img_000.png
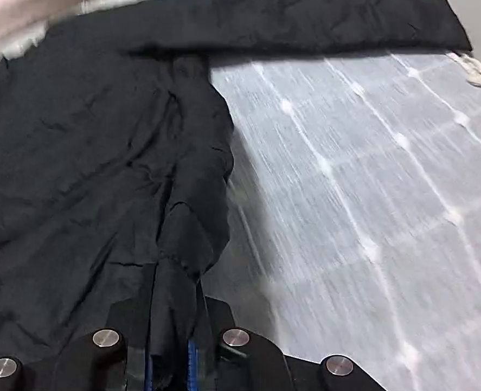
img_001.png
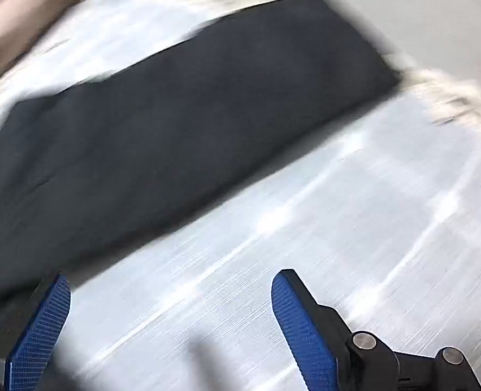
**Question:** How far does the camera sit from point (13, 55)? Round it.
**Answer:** 43cm.

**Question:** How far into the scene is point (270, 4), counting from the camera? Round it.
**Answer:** 24cm.

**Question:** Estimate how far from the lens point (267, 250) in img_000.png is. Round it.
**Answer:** 22cm.

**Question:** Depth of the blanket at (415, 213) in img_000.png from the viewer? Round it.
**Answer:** 21cm.

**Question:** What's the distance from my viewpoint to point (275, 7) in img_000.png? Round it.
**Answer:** 32cm.

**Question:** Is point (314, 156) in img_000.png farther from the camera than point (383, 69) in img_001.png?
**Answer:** Yep.

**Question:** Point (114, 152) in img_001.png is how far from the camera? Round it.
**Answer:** 22cm.

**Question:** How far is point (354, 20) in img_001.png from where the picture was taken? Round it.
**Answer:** 23cm.

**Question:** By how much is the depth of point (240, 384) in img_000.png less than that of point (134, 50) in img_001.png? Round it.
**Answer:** 25cm.

